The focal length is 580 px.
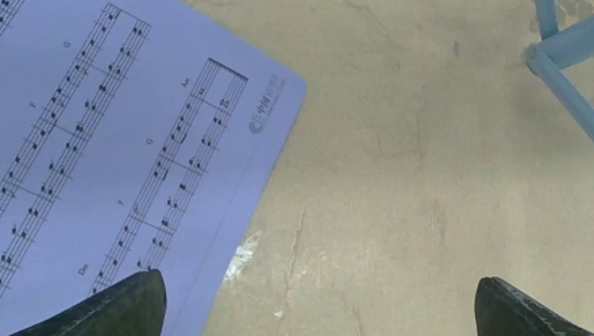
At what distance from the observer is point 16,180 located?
0.852ft

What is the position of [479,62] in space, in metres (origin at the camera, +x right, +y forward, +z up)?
(0.118, 0.368, 0.068)

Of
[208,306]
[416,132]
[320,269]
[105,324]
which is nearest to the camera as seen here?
[105,324]

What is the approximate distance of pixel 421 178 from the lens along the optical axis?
13.19 inches

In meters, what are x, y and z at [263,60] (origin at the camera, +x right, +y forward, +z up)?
(-0.017, 0.312, 0.057)

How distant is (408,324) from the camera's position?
0.314 m

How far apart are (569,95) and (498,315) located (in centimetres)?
21.6

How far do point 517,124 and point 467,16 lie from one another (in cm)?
7.7

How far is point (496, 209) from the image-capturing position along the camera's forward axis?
0.351 meters

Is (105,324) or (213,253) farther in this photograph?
(213,253)

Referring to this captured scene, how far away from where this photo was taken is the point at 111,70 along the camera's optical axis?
0.931 ft

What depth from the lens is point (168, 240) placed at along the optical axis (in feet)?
0.908

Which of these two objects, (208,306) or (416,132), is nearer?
(208,306)

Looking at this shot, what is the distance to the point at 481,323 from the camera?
0.136m

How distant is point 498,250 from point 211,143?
184mm

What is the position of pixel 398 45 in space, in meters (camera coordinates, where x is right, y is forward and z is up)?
(0.062, 0.348, 0.073)

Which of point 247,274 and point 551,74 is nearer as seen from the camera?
point 247,274

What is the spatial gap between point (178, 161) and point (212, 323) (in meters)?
0.079

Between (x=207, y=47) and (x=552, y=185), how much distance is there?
236 millimetres

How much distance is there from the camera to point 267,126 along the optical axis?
0.305 metres

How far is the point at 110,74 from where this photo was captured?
0.928 ft

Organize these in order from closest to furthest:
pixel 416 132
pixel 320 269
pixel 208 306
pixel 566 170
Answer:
1. pixel 208 306
2. pixel 320 269
3. pixel 416 132
4. pixel 566 170

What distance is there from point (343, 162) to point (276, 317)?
0.091 m
